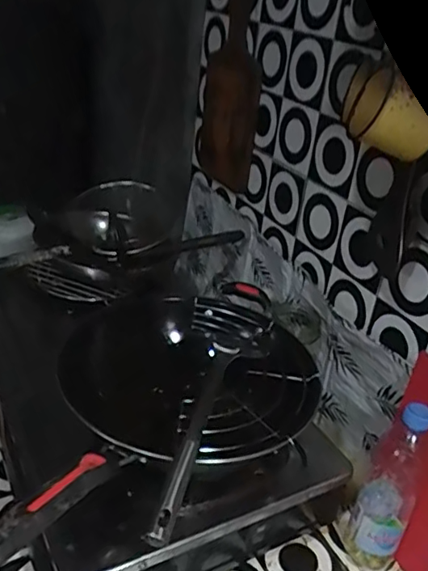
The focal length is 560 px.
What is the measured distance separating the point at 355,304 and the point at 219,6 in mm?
678

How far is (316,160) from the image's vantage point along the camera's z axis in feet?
2.873

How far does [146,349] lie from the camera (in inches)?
30.33

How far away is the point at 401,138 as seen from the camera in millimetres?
540

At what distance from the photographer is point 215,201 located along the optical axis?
1.224 metres

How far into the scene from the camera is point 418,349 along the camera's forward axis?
734mm

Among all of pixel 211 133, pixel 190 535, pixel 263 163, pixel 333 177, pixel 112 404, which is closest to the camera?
pixel 190 535

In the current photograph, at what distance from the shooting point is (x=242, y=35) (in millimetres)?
1042

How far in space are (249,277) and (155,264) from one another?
0.195 meters

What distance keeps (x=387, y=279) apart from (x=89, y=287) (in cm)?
52.9

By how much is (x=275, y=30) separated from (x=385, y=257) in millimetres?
447

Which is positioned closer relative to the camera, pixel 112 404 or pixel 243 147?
pixel 112 404

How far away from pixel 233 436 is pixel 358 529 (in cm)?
25.4

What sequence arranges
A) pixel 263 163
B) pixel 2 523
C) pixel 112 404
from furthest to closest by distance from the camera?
1. pixel 263 163
2. pixel 112 404
3. pixel 2 523

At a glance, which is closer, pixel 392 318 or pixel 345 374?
pixel 392 318

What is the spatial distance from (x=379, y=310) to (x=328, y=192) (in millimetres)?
203

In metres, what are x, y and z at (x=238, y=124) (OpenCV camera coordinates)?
(0.047, -0.307, 1.066)

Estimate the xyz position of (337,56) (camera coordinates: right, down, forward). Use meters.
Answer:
(0.180, -0.334, 0.813)

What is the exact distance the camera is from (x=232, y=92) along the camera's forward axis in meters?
1.084

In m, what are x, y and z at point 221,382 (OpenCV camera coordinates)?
(0.009, 0.111, 0.632)

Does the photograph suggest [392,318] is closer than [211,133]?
Yes

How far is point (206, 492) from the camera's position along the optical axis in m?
0.661

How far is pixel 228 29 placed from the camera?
1085 mm
